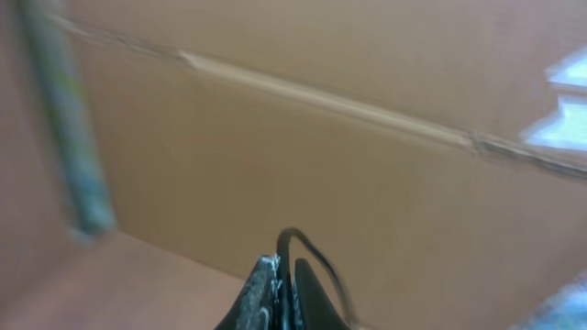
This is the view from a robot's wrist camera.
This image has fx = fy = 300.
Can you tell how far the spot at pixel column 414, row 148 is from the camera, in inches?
14.6 inches

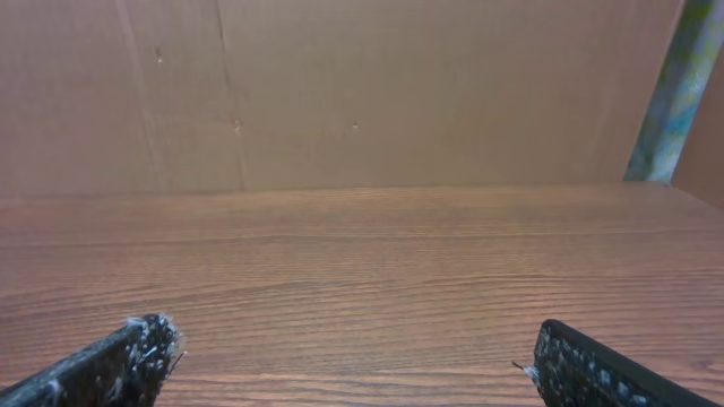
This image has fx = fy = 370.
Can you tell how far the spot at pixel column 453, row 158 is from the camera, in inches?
24.7 inches

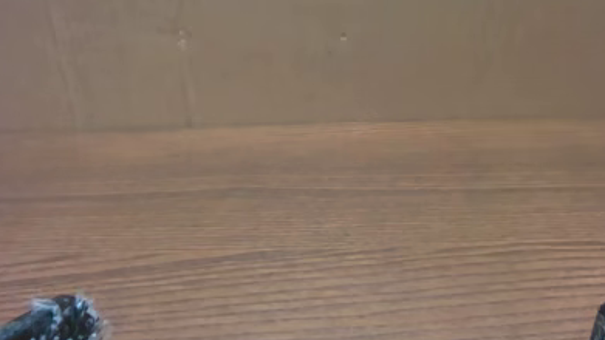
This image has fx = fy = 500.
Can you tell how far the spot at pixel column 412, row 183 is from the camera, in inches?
19.4 inches

